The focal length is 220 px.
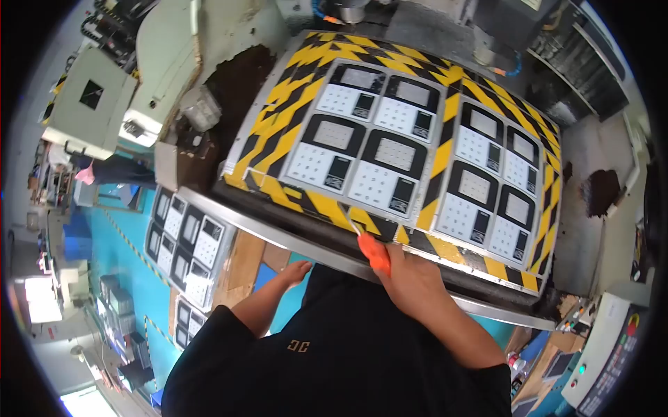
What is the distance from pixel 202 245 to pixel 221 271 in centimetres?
10.0

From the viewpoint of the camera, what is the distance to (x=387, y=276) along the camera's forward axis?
1.023 ft

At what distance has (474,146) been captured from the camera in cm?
44.6

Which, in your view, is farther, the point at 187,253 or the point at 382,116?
the point at 187,253

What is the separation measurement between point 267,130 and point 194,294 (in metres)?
0.56

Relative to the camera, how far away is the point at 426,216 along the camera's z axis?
450 mm

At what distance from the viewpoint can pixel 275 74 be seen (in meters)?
0.54

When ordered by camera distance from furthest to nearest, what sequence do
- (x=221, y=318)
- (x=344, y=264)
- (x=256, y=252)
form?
(x=256, y=252) > (x=344, y=264) > (x=221, y=318)

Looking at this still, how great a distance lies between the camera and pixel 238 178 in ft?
1.70

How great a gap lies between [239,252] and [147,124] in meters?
0.90

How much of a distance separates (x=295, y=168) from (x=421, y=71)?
1.477 ft

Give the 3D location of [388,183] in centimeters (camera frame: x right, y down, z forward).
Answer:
(12.2, -5.9, 46.8)

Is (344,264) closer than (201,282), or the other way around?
(344,264)

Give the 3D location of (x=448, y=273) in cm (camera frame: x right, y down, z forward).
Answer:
(27.0, 14.9, 44.0)

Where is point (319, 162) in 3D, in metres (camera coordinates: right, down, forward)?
(-0.034, -0.111, 0.493)

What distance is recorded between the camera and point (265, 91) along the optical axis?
536 mm

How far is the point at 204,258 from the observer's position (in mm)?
559

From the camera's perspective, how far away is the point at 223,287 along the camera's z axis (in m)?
0.60

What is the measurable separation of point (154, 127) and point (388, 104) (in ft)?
3.60

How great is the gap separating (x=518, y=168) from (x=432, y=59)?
1.332ft

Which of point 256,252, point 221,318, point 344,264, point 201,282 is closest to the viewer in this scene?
point 221,318

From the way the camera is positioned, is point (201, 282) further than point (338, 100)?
Yes

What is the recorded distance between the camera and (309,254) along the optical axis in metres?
0.42
